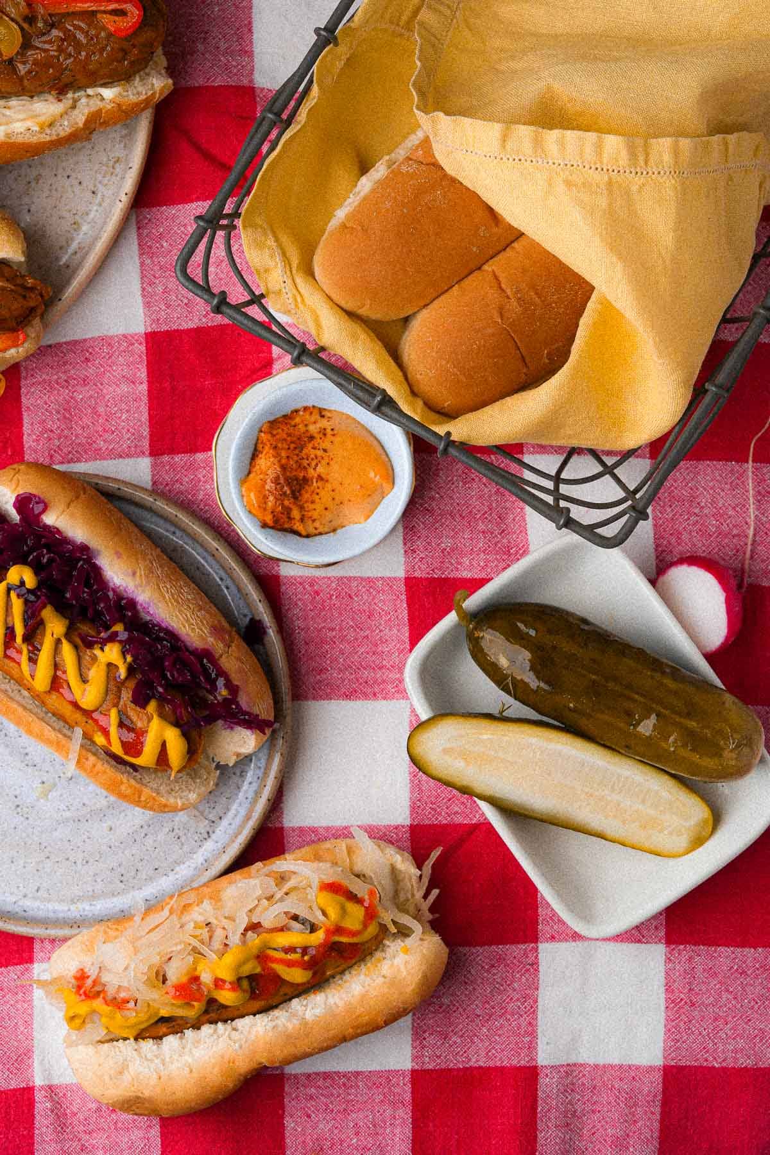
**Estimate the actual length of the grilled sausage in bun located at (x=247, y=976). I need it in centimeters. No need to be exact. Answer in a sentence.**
Tip to tip, the grilled sausage in bun located at (x=247, y=976) measures about 15 cm.

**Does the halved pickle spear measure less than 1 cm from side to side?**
No.

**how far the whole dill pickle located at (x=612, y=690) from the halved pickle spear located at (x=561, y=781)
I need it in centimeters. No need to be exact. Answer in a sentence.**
Measured in 3D, the distance from the whole dill pickle located at (x=612, y=690) to the halved pickle spear located at (x=561, y=781) is 4 cm.

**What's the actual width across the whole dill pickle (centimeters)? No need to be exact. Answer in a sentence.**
From the image, the width of the whole dill pickle is estimated at 4 cm.

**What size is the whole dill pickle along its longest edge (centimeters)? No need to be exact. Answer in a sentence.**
Along its longest axis, the whole dill pickle measures 12 cm.

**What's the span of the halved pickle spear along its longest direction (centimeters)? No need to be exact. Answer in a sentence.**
In the real world, the longest dimension of the halved pickle spear is about 12 cm.

